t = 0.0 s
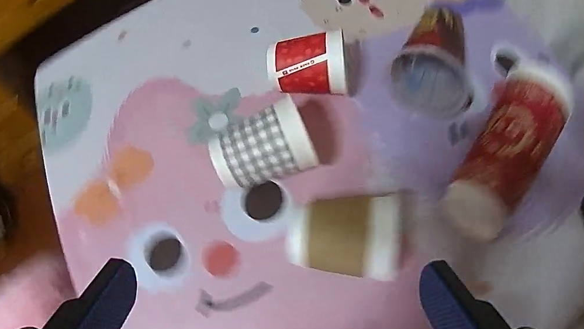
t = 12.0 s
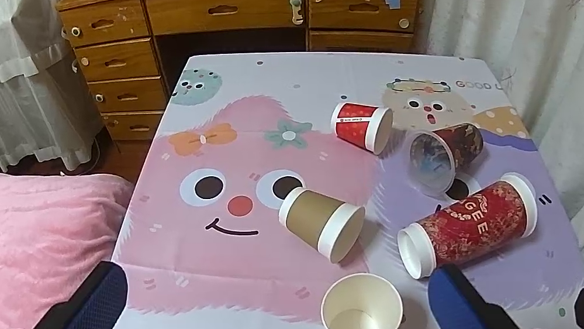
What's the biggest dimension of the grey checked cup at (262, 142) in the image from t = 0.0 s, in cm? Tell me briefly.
Best guess, 8.9 cm.
